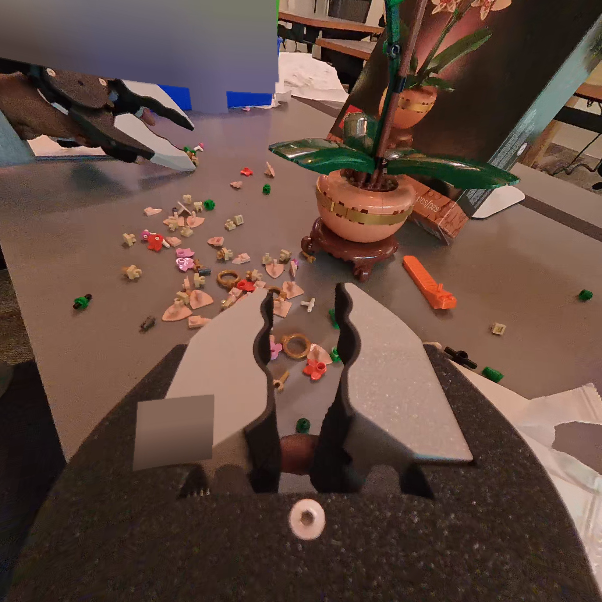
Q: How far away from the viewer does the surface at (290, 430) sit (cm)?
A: 16.4 cm
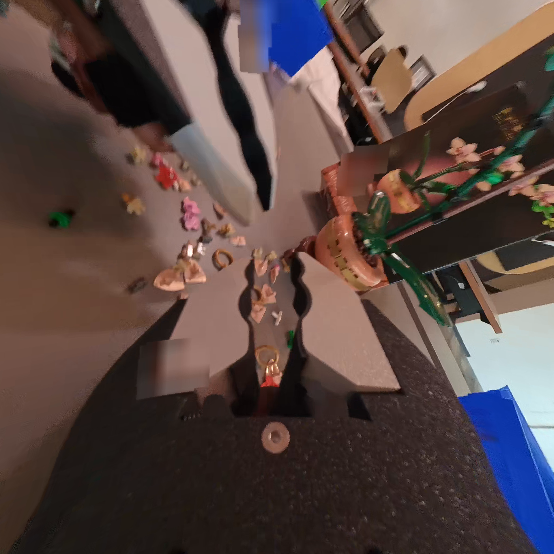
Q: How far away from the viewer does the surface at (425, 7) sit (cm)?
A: 375.5 cm
